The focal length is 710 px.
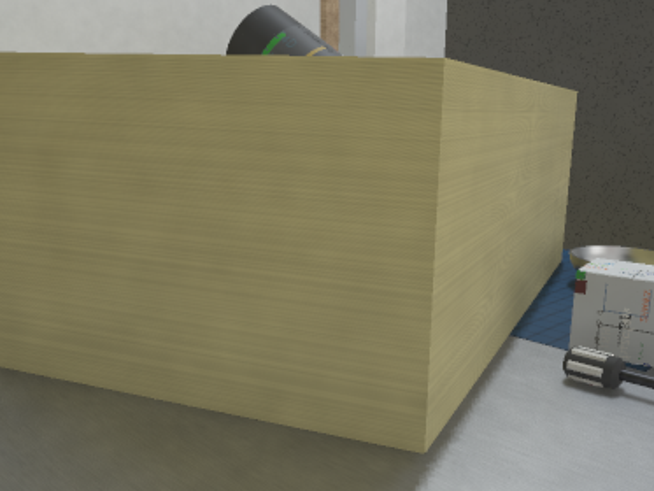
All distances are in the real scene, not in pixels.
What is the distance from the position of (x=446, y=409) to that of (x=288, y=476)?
114 mm

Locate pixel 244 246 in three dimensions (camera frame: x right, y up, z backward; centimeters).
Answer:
(-4.9, -0.1, -43.4)

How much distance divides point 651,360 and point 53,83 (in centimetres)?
47.4

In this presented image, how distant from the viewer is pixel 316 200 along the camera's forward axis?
40.8 centimetres

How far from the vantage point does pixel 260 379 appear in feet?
1.464

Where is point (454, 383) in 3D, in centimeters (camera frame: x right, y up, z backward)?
(8.3, -9.0, -45.6)

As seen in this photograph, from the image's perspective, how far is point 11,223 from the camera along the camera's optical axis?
51.2cm

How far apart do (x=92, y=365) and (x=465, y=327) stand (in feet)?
0.843

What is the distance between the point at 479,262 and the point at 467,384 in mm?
87

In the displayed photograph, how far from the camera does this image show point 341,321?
0.415 metres

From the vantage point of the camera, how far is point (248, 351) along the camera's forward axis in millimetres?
447

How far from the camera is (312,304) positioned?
42.1cm

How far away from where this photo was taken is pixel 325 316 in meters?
0.419

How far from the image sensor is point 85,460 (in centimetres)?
40.4

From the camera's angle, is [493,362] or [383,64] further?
[493,362]
